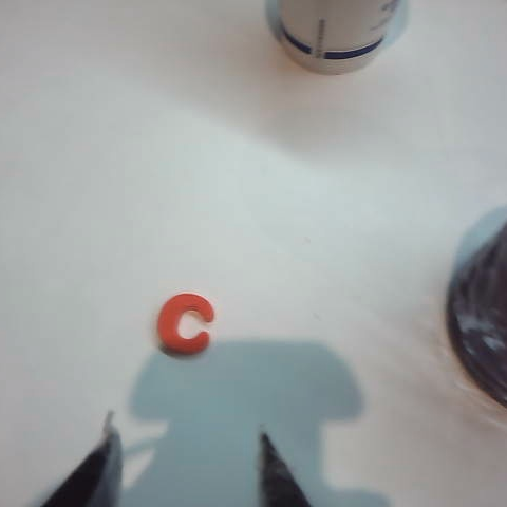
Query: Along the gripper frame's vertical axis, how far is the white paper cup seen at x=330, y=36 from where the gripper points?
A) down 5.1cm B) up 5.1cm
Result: B
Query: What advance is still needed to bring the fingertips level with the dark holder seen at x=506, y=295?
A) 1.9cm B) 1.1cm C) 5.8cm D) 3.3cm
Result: C
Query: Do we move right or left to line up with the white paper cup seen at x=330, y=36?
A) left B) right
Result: B
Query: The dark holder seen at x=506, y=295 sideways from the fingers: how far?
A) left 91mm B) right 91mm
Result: B
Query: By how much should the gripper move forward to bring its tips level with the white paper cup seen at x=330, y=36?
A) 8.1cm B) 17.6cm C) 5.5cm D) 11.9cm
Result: B
